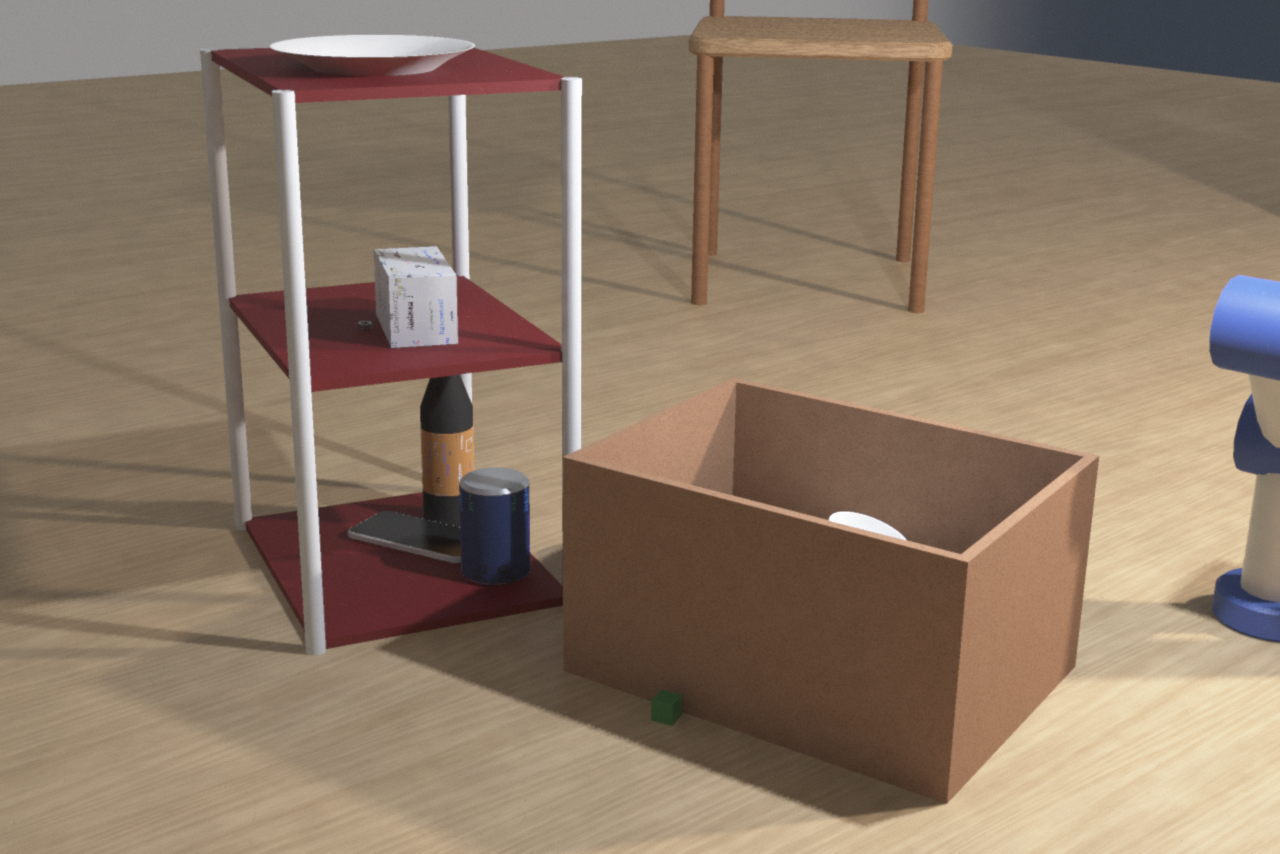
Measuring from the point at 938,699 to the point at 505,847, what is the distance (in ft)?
1.215

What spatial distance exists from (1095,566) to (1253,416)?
27.8 centimetres

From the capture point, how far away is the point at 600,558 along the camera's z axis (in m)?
1.496

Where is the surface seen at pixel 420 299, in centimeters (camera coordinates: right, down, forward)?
(-21.7, -12.6, 160.1)

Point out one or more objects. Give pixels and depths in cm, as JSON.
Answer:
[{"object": "plate", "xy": [372, 49], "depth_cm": 163.7}, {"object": "can", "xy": [495, 526], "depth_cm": 168.9}]

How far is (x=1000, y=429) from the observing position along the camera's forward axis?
7.366 ft

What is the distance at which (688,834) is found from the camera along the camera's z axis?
4.274ft

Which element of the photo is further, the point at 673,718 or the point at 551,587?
the point at 551,587

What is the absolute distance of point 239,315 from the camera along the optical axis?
174.1 centimetres

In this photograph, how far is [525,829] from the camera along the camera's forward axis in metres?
1.306

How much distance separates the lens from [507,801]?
4.412ft

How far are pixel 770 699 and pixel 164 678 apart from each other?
1.892ft

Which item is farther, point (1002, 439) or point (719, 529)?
point (1002, 439)

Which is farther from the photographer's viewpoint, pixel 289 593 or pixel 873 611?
pixel 289 593

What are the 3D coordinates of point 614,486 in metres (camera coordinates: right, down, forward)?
(-0.023, 0.054, 1.464)

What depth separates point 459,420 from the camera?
1824 millimetres

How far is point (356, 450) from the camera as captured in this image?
213.2cm

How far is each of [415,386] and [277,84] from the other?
3.178 feet
